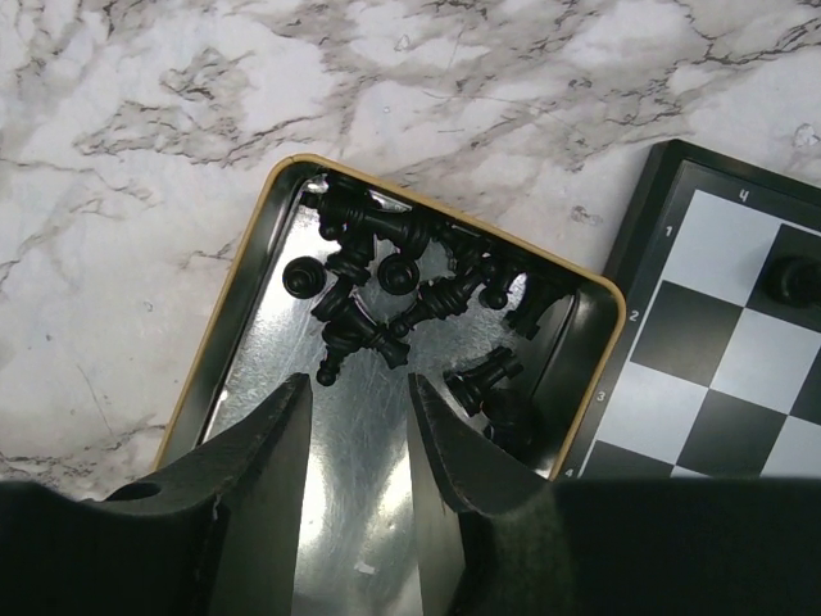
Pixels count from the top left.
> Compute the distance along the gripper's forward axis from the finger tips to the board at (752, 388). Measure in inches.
roughly 1.0 in
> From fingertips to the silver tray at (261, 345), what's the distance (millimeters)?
roughly 81 mm
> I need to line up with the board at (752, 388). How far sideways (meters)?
right 0.142 m
